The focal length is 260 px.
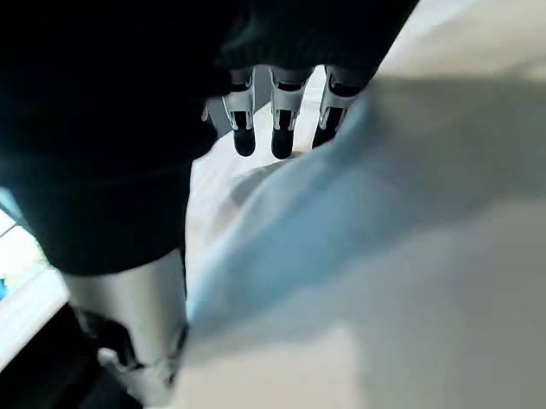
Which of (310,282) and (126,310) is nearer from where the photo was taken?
(126,310)

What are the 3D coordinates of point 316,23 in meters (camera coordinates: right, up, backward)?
(0.011, 0.047, -0.071)

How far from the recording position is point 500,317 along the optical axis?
8.4cm

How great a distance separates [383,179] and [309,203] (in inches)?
1.56

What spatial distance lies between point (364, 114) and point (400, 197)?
0.260 ft

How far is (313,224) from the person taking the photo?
0.440ft

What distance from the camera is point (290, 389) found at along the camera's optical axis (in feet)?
0.29

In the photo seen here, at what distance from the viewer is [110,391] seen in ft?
0.34

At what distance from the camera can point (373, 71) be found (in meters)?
0.13

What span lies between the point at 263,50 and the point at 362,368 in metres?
0.10

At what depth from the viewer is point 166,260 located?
0.07 metres

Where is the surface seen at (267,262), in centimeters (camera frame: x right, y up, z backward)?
(-0.3, -2.9, -12.7)

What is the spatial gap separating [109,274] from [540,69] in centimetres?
23.0

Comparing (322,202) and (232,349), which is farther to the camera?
(322,202)

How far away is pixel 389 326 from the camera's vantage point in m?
0.09

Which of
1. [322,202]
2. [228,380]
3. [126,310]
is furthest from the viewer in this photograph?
[322,202]

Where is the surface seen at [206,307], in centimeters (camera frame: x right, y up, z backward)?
(-3.1, -4.8, -11.9)

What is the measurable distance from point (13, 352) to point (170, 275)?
5.14 inches

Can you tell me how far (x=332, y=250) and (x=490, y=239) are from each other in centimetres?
5.9

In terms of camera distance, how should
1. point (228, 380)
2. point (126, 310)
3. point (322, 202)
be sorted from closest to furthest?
point (126, 310) < point (228, 380) < point (322, 202)

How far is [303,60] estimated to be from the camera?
0.266 feet

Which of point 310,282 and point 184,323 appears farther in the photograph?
point 310,282

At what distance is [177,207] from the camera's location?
6.3cm
